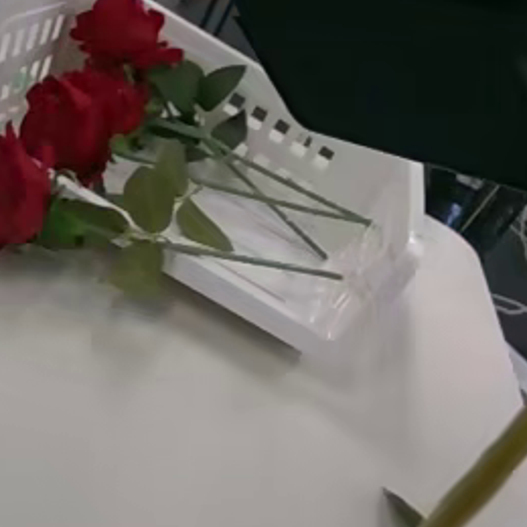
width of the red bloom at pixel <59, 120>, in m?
roughly 0.065m

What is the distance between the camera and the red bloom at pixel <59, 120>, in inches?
About 22.6in from the camera.

